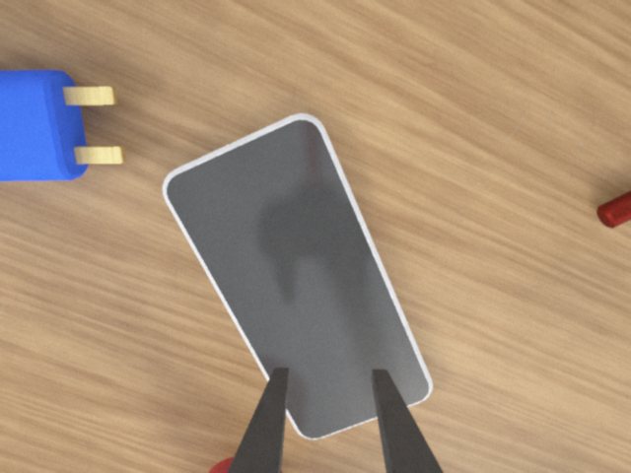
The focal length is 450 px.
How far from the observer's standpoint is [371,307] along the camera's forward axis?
20.2 cm

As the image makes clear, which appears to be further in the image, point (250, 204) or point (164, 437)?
point (164, 437)

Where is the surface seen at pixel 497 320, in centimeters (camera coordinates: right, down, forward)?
(8.7, 4.0, 21.4)

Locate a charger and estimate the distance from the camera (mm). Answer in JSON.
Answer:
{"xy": [48, 126], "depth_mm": 161}

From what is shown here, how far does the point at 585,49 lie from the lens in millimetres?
176

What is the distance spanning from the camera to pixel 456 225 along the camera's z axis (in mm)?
198

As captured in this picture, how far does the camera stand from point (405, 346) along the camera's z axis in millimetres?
208

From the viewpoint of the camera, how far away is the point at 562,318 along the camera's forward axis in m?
0.21

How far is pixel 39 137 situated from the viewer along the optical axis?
0.16 meters

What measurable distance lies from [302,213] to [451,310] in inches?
3.41

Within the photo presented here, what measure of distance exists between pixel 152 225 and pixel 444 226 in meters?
0.13

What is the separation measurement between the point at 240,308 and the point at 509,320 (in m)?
0.13

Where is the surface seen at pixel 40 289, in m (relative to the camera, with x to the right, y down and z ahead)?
(-0.126, 0.024, 0.206)

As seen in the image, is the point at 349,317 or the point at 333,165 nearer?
the point at 333,165

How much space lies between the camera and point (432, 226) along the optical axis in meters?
0.20

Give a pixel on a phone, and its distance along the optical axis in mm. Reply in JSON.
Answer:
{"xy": [299, 271], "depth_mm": 196}

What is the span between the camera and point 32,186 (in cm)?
19.0

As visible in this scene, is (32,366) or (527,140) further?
(32,366)

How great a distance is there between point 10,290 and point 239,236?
0.366 feet
